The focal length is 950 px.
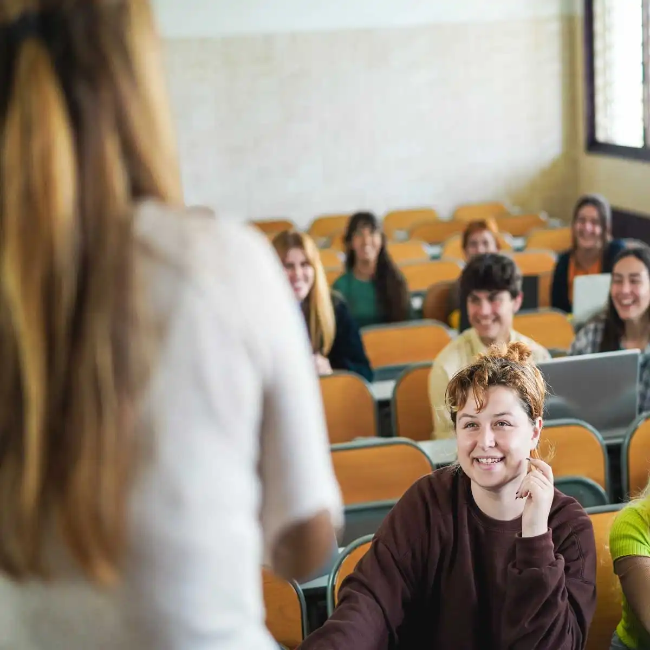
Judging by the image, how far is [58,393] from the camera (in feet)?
2.54

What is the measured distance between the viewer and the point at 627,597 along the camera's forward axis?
6.85ft

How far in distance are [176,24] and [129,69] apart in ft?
25.9

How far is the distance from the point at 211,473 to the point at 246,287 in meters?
0.16

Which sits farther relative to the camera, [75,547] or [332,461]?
[332,461]

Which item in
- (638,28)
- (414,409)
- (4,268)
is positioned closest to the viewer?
(4,268)

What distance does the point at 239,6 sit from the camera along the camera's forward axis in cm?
830

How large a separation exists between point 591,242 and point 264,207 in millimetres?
3953

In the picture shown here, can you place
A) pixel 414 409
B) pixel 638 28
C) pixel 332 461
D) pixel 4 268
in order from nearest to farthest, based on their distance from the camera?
pixel 4 268 → pixel 332 461 → pixel 414 409 → pixel 638 28

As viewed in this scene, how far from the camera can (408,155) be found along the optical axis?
348 inches

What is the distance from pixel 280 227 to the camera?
27.0 ft

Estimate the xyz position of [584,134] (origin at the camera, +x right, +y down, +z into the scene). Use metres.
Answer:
(2.42, -1.78, 8.85)

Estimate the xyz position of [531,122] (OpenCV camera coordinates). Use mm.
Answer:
(1946, -1911, 8930)

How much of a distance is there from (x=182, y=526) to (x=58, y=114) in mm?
359

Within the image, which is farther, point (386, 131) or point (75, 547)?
point (386, 131)

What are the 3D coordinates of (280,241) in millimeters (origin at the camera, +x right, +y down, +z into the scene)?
(-201, -381, 4316)

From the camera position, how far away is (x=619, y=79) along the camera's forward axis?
8188 millimetres

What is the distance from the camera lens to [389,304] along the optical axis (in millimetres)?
5195

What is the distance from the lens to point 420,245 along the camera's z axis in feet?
22.1

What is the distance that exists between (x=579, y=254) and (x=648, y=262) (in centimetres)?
166

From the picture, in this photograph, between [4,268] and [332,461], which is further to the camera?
[332,461]

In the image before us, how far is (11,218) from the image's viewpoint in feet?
2.49

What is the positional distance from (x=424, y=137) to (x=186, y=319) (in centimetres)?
827
